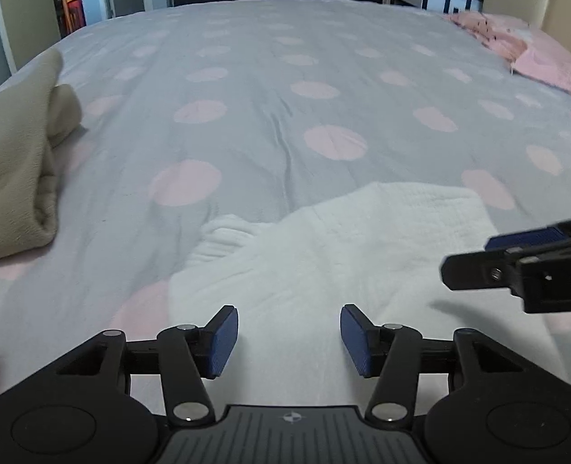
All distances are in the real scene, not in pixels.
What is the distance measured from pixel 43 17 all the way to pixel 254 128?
2101 mm

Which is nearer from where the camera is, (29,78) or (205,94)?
(29,78)

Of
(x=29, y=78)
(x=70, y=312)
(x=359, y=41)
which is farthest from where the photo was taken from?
(x=359, y=41)

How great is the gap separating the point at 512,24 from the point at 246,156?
113.7cm

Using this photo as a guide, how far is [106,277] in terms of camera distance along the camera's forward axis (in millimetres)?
222

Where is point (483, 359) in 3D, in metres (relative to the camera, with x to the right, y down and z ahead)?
(0.055, 0.036, 0.078)

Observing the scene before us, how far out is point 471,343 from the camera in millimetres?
82

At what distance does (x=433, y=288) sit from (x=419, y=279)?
0.011 metres

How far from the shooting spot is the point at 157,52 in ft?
1.959

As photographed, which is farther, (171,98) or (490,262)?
(171,98)

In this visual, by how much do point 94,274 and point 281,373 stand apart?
0.508 ft

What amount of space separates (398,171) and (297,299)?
0.191 meters

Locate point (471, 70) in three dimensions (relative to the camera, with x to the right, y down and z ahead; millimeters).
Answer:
(395, -345, 587)

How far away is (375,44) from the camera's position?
63.7 cm

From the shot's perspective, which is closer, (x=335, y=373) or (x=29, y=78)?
(x=335, y=373)

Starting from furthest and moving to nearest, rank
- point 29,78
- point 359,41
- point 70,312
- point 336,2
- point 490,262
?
point 336,2 > point 359,41 > point 29,78 > point 70,312 > point 490,262

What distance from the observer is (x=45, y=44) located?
4.748ft

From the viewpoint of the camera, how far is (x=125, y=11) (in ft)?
8.400

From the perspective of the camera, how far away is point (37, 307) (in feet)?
0.657

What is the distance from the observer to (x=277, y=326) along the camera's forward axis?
195 mm

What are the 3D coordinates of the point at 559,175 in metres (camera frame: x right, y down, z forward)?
(0.372, -0.078, 0.346)

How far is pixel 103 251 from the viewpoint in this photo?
239 millimetres

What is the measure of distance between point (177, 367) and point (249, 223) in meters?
0.186
